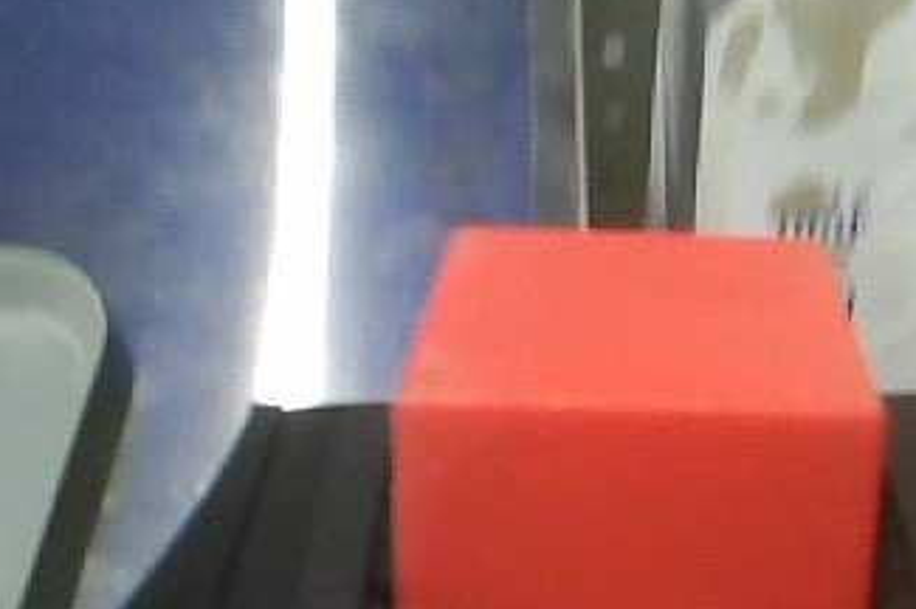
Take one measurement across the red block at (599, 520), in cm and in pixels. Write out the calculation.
Physical size ≈ 3.5 cm
Edges: (394, 512), (876, 531)
Size in the image = √((876 - 394)² + (531 - 512)²) = 482 px
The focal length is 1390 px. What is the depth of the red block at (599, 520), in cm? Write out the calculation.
Depth = focal length · physical size / size in the image = 1390 · 3.5 / 482 = 10.1 cm
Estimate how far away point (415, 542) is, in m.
0.10
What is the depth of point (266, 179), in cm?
42.3
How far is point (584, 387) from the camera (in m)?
0.10
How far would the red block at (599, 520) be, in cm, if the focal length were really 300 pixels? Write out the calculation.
Depth = focal length · physical size / size in the image = 300 · 3.5 / 482 = 2.2 cm
